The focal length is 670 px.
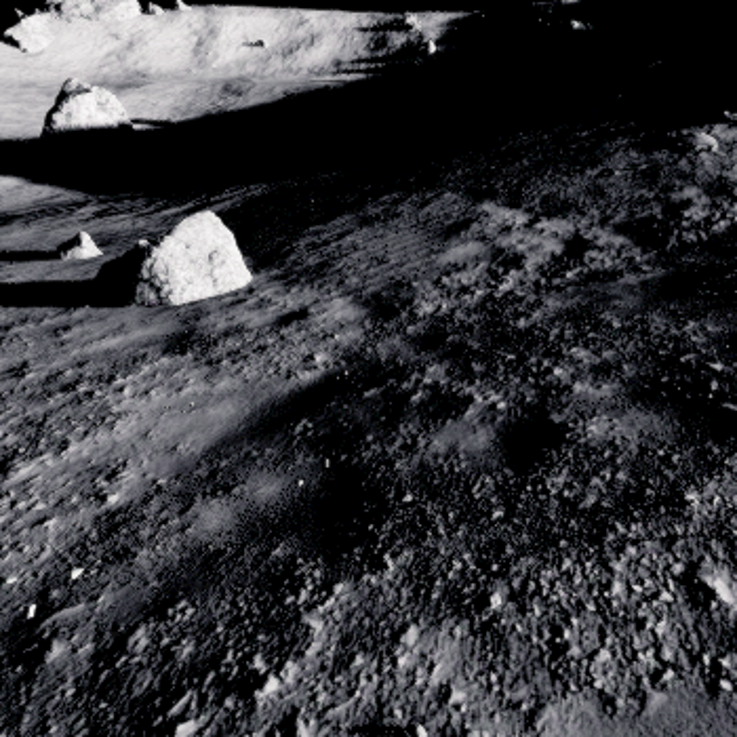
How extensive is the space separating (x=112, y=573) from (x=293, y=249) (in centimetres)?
834

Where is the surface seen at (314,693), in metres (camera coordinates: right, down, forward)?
(-0.18, 1.14, 2.43)

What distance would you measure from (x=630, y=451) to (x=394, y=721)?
1973 mm

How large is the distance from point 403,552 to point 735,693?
1432 millimetres

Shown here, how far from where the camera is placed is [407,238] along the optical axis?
33.7 feet

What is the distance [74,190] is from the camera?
28.9m

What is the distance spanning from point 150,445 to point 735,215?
8462 mm

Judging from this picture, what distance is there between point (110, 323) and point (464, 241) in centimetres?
472

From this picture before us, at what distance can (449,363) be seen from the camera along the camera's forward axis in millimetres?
5433

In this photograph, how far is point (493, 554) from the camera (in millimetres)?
2952

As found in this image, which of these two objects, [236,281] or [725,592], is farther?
[236,281]

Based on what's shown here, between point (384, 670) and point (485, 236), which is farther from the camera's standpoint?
point (485, 236)

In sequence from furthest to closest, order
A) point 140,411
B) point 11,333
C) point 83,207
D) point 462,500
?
point 83,207 → point 11,333 → point 140,411 → point 462,500

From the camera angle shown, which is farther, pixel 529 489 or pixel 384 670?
pixel 529 489

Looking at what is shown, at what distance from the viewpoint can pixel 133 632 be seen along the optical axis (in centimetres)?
298

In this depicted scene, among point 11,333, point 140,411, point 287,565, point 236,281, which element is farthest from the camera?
point 236,281

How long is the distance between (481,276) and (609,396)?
156 inches

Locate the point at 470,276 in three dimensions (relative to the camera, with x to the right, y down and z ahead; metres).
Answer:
(1.26, -1.12, 8.00)

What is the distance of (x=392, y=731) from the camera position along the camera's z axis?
2.24 m

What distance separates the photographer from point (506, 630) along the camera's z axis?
2.53m

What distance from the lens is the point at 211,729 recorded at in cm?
238

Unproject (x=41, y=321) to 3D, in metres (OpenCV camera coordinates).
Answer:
(-3.92, -0.59, 8.50)

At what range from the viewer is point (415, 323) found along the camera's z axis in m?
6.77
